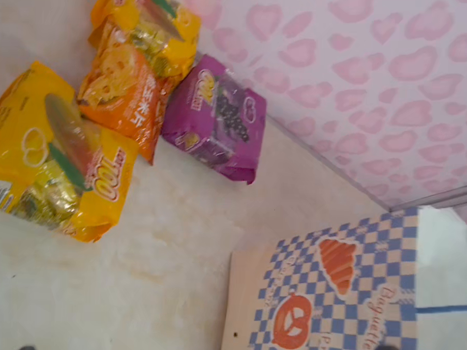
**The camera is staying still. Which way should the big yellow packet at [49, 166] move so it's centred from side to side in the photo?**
Right

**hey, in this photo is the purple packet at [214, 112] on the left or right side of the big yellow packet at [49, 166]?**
Right

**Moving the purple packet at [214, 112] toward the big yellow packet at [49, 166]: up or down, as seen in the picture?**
Down

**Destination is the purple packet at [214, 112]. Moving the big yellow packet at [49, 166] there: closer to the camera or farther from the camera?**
Farther

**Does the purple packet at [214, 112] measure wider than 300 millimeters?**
No

